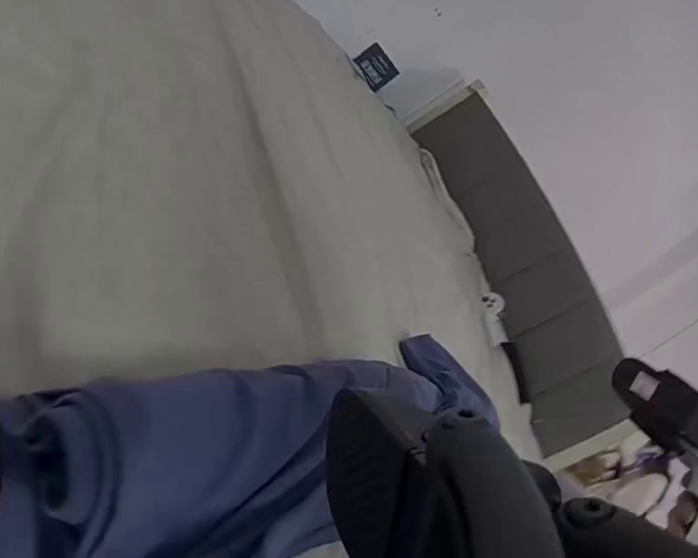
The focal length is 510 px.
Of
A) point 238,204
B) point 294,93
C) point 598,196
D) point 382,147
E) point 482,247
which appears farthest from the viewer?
point 598,196

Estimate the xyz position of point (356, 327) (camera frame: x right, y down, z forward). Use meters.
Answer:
(0.008, 0.044, 0.478)

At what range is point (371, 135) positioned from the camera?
3.410 ft

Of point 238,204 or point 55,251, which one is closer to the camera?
point 55,251

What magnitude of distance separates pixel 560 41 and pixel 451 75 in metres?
0.498

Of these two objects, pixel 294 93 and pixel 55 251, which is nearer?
pixel 55 251

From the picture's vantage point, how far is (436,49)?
1.603 meters

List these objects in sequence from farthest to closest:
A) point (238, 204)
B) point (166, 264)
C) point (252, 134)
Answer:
point (252, 134) → point (238, 204) → point (166, 264)

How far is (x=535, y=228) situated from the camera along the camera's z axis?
1.473 metres

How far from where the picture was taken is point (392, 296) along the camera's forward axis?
0.641 metres

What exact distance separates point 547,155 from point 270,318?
2361mm

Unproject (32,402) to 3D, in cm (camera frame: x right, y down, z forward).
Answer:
(-10.2, 4.7, 14.9)

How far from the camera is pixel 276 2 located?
93.2 cm

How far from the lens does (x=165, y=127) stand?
1.000 feet

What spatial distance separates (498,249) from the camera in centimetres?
149.0

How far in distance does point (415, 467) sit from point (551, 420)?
4.360 ft

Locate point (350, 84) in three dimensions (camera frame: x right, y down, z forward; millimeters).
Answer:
(19, -460, 1184)

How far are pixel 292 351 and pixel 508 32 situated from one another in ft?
5.544

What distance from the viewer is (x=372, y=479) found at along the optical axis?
0.106 metres

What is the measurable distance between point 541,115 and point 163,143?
214.6cm

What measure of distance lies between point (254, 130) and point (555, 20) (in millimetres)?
1693

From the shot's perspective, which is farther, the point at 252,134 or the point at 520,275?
the point at 520,275

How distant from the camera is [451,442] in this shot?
95 millimetres
